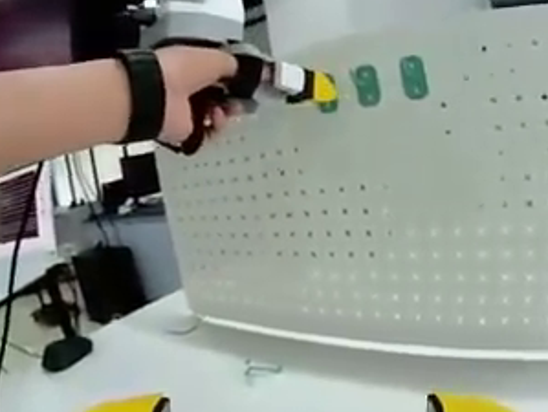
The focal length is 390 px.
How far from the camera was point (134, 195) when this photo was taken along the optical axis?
2968mm

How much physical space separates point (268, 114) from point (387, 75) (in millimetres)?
158

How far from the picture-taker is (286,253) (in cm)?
50.1

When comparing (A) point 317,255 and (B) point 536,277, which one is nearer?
(B) point 536,277

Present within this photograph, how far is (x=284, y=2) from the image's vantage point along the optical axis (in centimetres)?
276.1

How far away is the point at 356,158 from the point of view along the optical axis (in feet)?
1.365

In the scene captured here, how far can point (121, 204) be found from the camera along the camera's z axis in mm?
2939

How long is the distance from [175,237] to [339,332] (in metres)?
0.314

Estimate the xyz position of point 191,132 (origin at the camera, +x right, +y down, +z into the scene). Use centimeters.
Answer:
(-6.4, -5.7, 29.2)

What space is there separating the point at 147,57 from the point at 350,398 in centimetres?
36.4

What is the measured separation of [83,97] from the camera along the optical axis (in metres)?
0.196

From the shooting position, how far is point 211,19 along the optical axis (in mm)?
258

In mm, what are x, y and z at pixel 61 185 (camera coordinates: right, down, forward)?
(-3285, -329, 5339)

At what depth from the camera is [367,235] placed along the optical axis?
0.429 m

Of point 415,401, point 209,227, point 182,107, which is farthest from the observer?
point 209,227

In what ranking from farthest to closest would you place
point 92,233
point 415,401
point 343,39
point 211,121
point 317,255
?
1. point 92,233
2. point 317,255
3. point 343,39
4. point 415,401
5. point 211,121

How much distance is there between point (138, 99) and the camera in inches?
8.51

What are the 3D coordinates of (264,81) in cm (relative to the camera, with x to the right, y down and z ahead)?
(-0.8, -10.1, 30.2)

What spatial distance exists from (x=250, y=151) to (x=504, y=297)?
0.354m

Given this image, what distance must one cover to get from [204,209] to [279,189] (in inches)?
5.63

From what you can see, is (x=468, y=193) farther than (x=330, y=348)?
No

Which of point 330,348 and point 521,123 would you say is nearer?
point 521,123

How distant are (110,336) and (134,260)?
214.6cm
